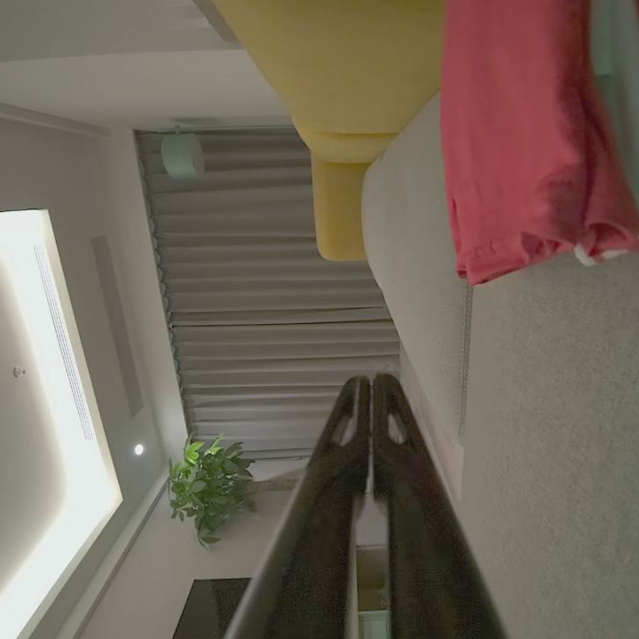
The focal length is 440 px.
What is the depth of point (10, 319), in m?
2.579
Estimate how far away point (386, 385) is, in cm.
9.7
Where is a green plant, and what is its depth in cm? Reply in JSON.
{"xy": [210, 477], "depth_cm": 336.2}
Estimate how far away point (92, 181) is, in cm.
323.2
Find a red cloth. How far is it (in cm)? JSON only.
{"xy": [538, 193], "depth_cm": 13.1}
